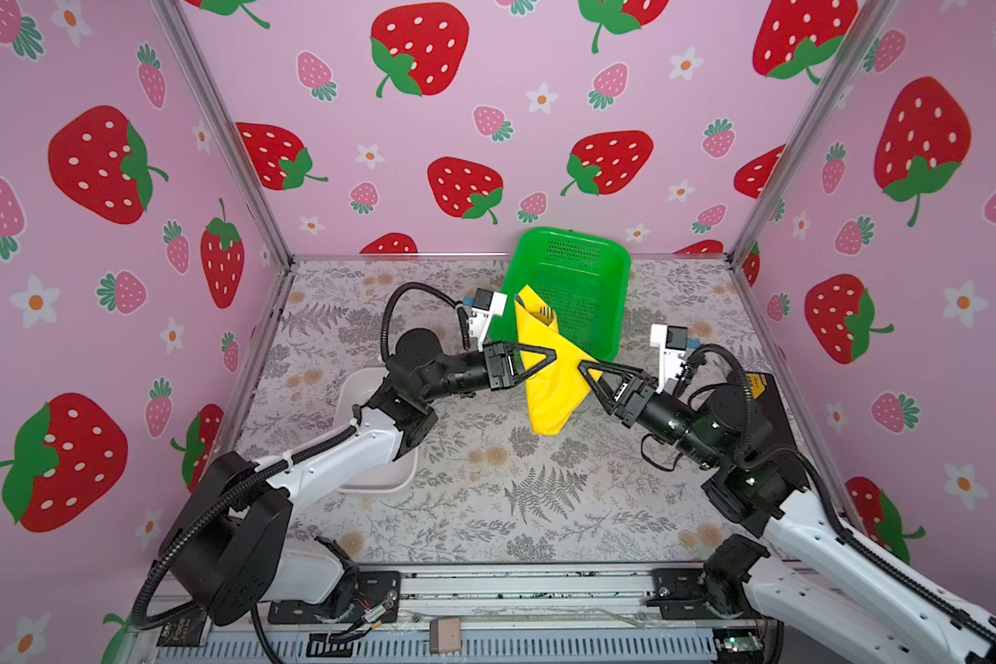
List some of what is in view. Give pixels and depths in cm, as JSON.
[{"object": "small pink block", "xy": [444, 634], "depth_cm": 70.1}]
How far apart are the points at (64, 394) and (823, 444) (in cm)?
129.7
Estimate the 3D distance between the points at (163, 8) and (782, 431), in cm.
134.4
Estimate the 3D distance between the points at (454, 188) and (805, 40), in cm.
74.2
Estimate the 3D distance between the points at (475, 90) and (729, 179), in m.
0.628
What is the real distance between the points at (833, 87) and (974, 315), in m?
0.498
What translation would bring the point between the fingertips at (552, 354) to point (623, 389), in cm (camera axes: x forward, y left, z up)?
-6.2, -8.5, -4.0
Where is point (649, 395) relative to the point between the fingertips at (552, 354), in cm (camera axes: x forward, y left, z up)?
-8.9, -11.0, -4.2
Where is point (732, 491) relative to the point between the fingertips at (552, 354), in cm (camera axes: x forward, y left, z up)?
-13.2, -19.2, -14.6
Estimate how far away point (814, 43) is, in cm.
88.0
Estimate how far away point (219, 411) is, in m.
0.995
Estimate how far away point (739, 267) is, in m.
1.276
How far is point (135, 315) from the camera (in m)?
0.743
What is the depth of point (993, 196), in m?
0.634
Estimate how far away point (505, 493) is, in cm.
86.2
